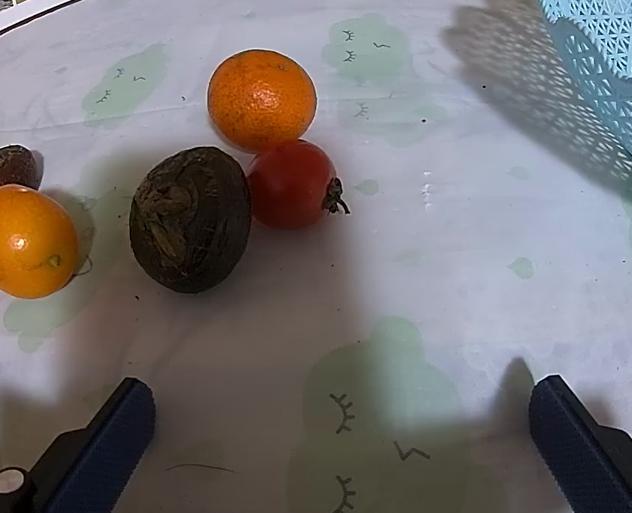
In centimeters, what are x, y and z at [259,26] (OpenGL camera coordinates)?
(-3.3, 12.8, -23.4)

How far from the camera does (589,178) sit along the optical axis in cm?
15.4

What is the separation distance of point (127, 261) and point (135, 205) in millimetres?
27

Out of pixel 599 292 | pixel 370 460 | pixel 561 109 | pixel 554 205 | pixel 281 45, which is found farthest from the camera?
pixel 281 45

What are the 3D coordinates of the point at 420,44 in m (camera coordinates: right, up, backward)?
(0.053, 0.108, -0.214)

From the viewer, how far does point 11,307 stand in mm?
136

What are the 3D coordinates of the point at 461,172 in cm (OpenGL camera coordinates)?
(5.2, 3.0, -15.8)

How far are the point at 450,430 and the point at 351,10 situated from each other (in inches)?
9.04

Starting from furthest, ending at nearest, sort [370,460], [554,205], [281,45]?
[281,45]
[554,205]
[370,460]

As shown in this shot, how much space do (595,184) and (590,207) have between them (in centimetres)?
1.4

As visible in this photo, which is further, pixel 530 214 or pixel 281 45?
pixel 281 45

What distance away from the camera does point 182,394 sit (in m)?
0.12

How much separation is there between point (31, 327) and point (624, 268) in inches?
7.82

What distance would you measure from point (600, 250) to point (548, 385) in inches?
2.55

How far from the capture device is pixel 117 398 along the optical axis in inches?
3.70

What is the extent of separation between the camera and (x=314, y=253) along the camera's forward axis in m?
0.14

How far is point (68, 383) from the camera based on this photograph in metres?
0.12

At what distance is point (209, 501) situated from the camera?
0.10 m

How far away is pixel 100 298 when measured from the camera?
0.446ft

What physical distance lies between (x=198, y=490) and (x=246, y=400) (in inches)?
1.08

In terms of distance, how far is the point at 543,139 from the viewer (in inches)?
6.59

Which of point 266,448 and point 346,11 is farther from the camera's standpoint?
point 346,11

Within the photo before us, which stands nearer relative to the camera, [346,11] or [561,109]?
[561,109]
